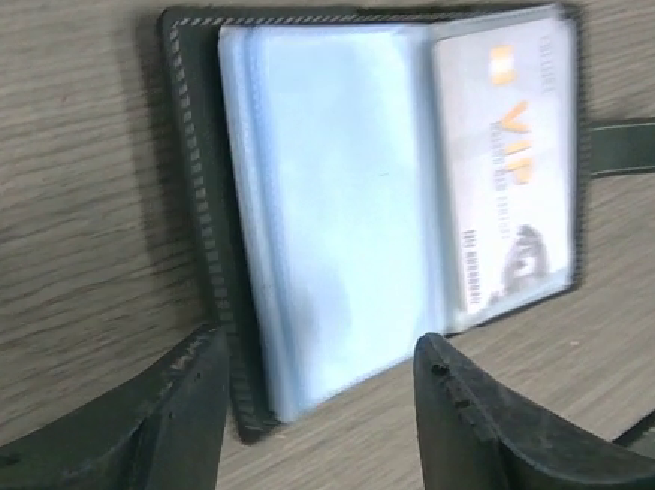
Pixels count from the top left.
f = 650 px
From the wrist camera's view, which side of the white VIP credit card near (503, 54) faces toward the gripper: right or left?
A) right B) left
B) left
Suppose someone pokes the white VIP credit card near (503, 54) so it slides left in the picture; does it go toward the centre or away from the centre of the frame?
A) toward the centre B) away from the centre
A) toward the centre
